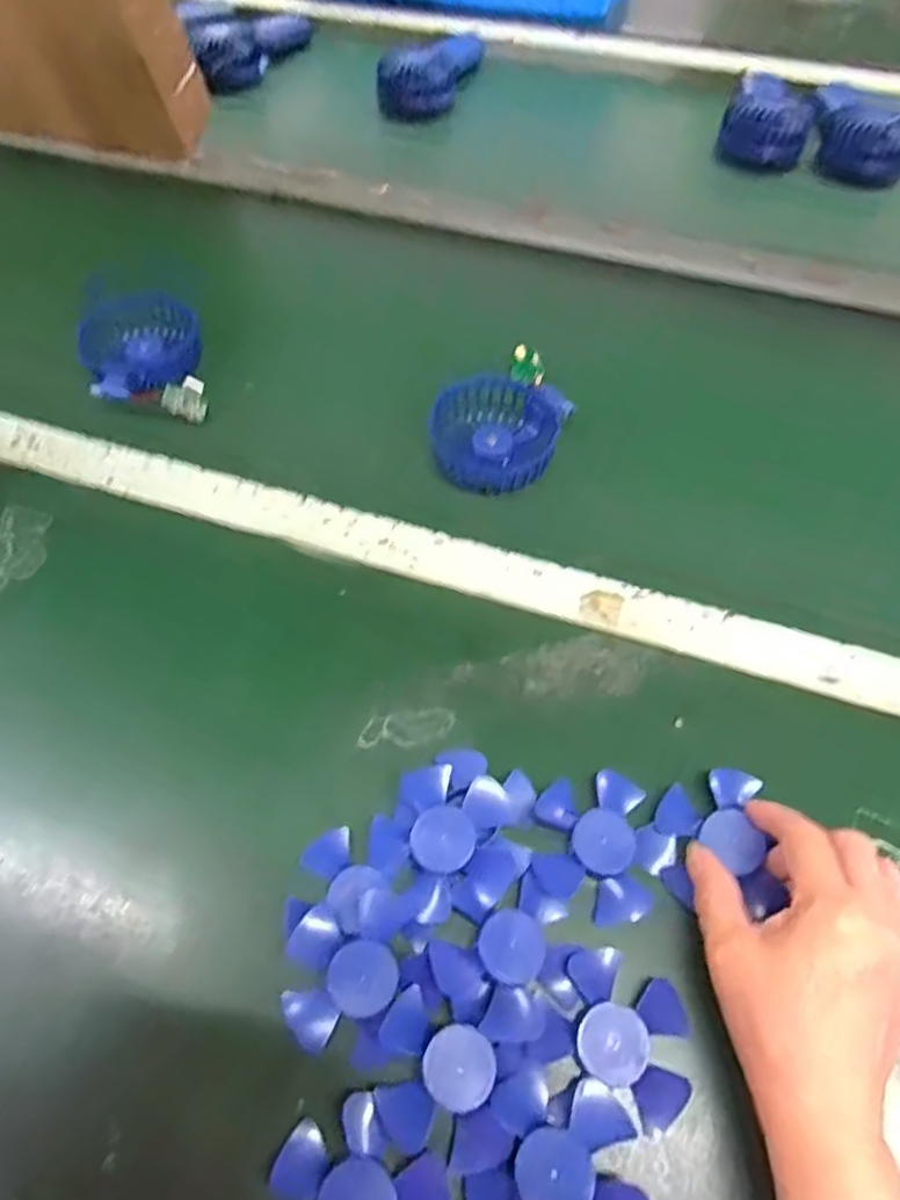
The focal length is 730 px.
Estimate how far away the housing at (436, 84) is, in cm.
85.3
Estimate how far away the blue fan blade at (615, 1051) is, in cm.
32.1
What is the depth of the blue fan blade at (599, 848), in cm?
36.6
